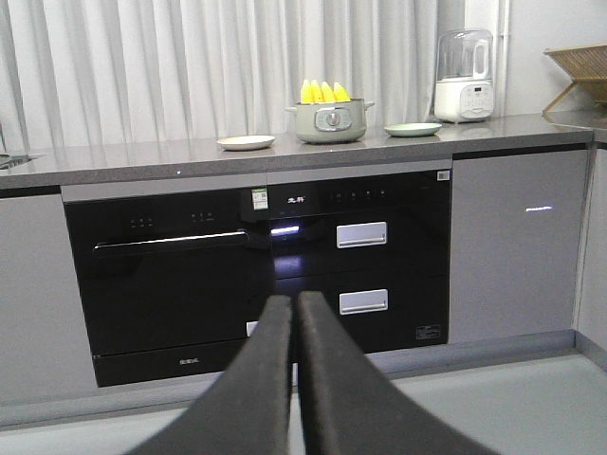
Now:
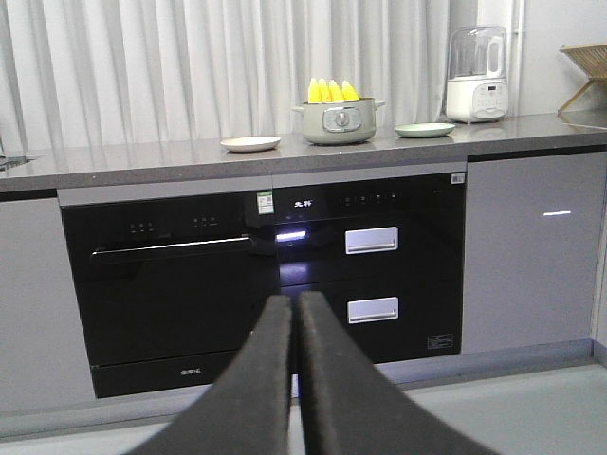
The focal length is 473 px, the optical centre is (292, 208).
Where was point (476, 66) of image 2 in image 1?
[463, 68]
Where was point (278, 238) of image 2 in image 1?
[272, 232]
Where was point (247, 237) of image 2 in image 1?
[242, 231]
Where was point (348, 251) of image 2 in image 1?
[339, 245]
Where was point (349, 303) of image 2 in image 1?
[341, 295]
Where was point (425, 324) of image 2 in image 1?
[414, 315]
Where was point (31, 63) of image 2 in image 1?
[33, 65]
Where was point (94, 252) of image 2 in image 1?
[96, 246]
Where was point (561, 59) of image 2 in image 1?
[546, 61]
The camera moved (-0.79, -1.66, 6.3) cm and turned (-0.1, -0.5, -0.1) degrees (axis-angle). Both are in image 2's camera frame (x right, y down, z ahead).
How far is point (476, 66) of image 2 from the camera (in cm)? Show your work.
In image 1: (463, 68)
Lens distortion: small
Corrected for the turn = (463, 68) rotated by (0.1, 0.5, 0.1) degrees = (468, 67)
Parallax in x = 468 - 476 = -8 px, too small to triangulate
Estimated depth ≈ 186.4 cm
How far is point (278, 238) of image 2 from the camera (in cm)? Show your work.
In image 1: (272, 232)
Lens distortion: small
Corrected for the turn = (272, 232) rotated by (0.1, 0.5, 0.1) degrees = (276, 231)
Parallax in y = 231 - 238 = -7 px, too small to triangulate
Estimated depth ≈ 141.0 cm
